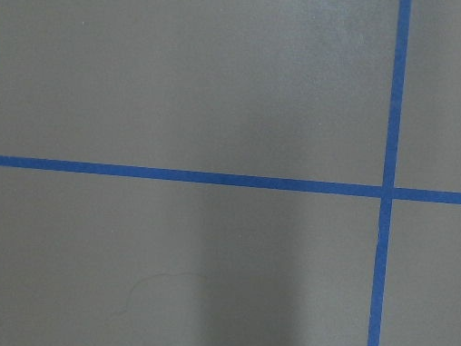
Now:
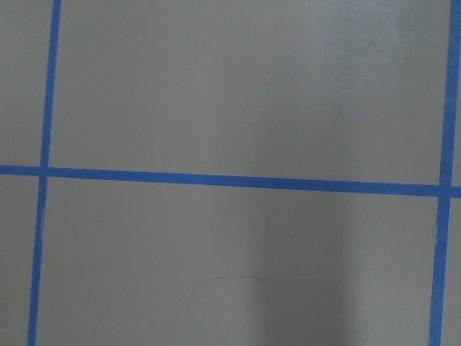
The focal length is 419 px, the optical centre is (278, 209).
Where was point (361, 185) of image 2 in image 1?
[307, 184]
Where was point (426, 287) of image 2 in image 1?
[367, 286]
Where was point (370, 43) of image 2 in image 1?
[320, 41]
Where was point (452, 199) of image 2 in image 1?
[394, 200]
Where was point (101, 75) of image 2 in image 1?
[40, 59]
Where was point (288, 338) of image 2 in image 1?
[229, 336]
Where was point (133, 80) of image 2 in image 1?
[75, 66]
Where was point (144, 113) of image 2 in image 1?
[86, 101]
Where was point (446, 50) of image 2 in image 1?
[393, 53]
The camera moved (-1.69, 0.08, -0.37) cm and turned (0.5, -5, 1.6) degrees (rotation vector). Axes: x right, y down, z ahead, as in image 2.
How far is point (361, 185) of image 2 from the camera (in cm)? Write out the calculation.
Same point in image 1: (307, 184)
Lens distortion: small
Corrected for the turn = (307, 184) rotated by (-0.5, 5, -1.6) degrees = (343, 186)
Disparity in x = 343 - 361 = -18 px
Pixels from centre = 343 - 278 = 65 px
Depth = (focal length * move right - pixels from centre * move ahead) / disparity = (419 * (-1.69) - 65 * (-0.37)) / (-18) = (-708.11 - (-24.05)) / (-18) = -684.06 / (-18) = 38.0 cm
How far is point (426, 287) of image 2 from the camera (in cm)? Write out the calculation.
Same point in image 1: (367, 286)
Lens distortion: small
Corrected for the turn = (367, 286) rotated by (-0.5, 5, -1.6) degrees = (408, 289)
Disparity in x = 408 - 426 = -18 px
Pixels from centre = 408 - 278 = 130 px
Depth = (focal length * move right - pixels from centre * move ahead) / disparity = (419 * (-1.69) - 130 * (-0.37)) / (-18) = (-708.11 - (-48.1)) / (-18) = -660.01 / (-18) = 36.7 cm
